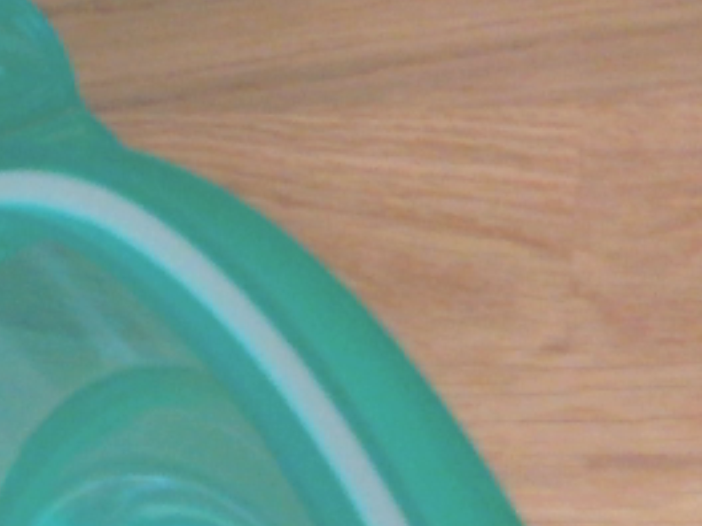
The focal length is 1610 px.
Input: how far away is the spot at (511, 309) from the camera in this shot
Output: ~0.340 m
Input: Please report the distance between the lens and the spot at (115, 120).
Output: ~0.372 m
Input: What's the camera depth reading for the spot at (538, 410)?
Output: ~0.337 m
Input: Please verify whether the lens is less than 0.5 m from the spot at (671, 492). Answer yes or no.
Output: Yes
Input: If I'm looking through this camera, how far away is the spot at (573, 27)?
Output: ~0.336 m
